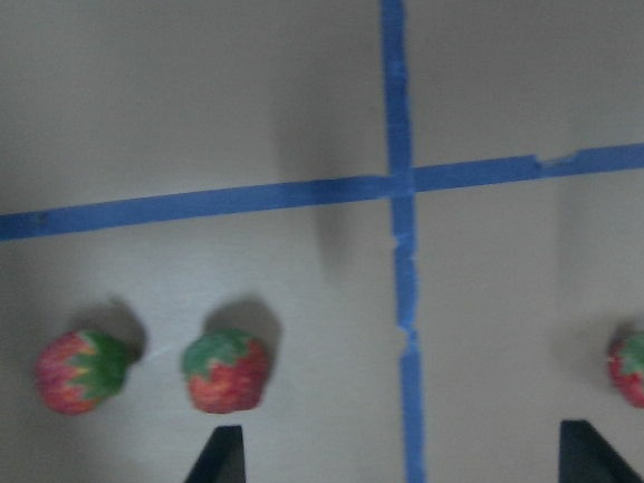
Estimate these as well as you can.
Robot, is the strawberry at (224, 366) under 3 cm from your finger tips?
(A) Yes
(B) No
(B)
